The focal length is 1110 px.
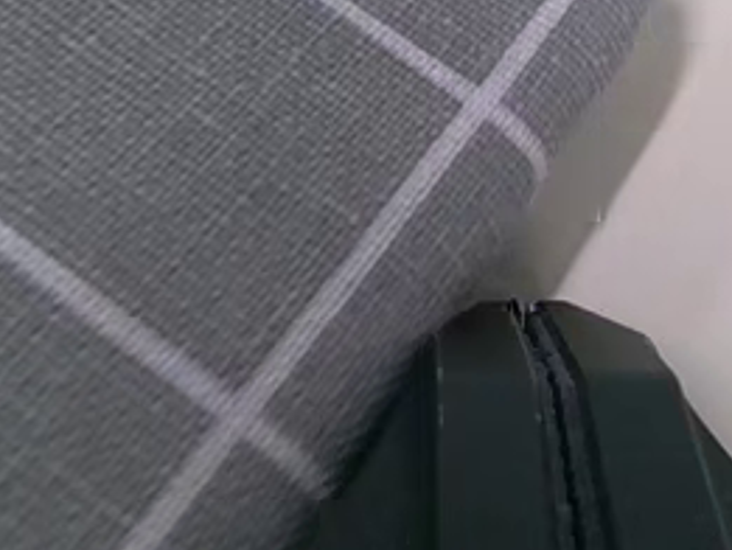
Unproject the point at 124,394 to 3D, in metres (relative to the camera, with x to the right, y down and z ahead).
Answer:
(-0.016, 0.008, 0.075)

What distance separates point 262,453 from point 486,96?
0.035 metres

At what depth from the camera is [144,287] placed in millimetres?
78

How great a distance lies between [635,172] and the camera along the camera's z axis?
4.26 inches

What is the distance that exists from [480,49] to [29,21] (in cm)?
3.6

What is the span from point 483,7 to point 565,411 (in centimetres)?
3.9

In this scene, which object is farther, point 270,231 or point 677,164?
point 677,164

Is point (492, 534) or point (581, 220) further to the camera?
point (581, 220)

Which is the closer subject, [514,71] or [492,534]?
[492,534]

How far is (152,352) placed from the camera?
0.076 metres

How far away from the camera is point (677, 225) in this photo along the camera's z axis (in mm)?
107

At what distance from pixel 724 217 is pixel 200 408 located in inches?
2.32

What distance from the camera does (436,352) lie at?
8.1 centimetres

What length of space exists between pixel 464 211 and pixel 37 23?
0.118ft

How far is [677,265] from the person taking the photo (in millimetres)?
105

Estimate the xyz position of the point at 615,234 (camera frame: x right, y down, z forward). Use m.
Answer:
(0.024, -0.004, 0.105)

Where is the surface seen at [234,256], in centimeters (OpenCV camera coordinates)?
(-0.9, -0.1, 8.0)

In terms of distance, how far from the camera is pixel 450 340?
8.2 cm

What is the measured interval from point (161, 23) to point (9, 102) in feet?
0.045

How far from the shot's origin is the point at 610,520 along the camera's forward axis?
0.210 feet

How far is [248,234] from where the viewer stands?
0.081 m
